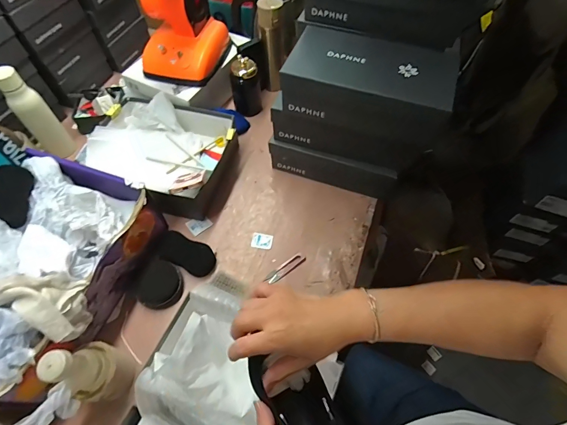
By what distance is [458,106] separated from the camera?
0.926m

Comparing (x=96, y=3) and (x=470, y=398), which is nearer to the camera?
(x=470, y=398)

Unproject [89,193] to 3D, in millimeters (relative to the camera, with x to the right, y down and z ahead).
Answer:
(-363, -36, 630)

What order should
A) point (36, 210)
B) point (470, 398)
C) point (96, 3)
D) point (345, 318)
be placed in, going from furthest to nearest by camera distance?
point (96, 3), point (36, 210), point (470, 398), point (345, 318)

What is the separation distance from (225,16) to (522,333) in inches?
42.22

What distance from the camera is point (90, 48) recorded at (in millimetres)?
947

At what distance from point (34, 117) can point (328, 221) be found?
2.420ft

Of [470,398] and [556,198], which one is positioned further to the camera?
[556,198]

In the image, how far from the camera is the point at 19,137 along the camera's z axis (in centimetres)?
80.7

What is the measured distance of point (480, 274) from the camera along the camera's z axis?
39.26 inches

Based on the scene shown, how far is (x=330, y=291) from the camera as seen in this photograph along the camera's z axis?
0.686 metres

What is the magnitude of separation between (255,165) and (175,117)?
23.1 centimetres

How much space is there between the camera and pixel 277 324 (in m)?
0.347

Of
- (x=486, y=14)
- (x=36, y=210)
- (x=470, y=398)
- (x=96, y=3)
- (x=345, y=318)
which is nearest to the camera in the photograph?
(x=345, y=318)

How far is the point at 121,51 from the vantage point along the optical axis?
1029 mm

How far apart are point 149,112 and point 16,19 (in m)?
0.338

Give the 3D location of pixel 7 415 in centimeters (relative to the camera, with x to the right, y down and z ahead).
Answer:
(-40.6, 29.9, 49.4)

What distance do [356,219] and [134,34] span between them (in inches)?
35.01

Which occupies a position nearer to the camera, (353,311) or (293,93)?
(353,311)

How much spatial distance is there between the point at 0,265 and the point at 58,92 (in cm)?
57.6

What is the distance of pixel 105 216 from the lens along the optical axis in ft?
2.083

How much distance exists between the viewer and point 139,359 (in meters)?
0.631

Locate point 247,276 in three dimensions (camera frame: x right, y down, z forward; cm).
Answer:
(-7.5, 13.5, 71.0)
